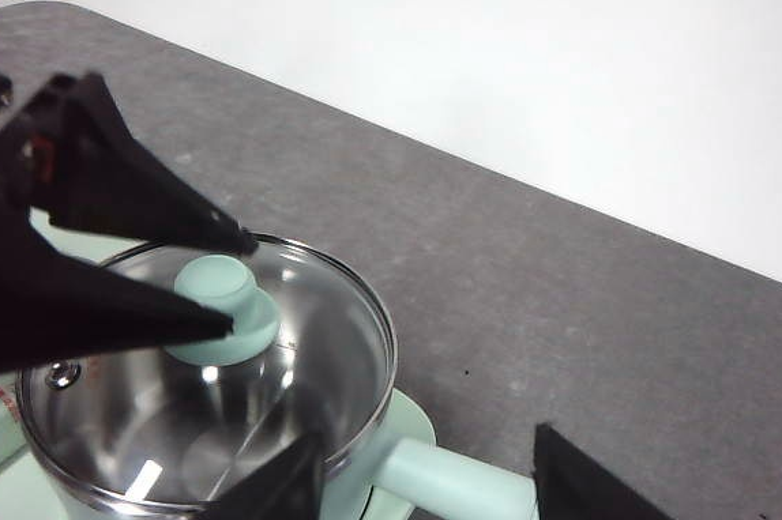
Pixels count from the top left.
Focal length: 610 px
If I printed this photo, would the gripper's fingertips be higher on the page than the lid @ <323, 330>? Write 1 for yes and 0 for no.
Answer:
0
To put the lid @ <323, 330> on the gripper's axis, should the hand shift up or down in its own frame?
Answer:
Down
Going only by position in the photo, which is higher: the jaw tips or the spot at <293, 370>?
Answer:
The spot at <293, 370>
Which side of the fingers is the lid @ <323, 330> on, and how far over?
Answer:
Left 2.1 inches
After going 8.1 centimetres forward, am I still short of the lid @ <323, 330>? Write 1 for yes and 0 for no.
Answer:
1
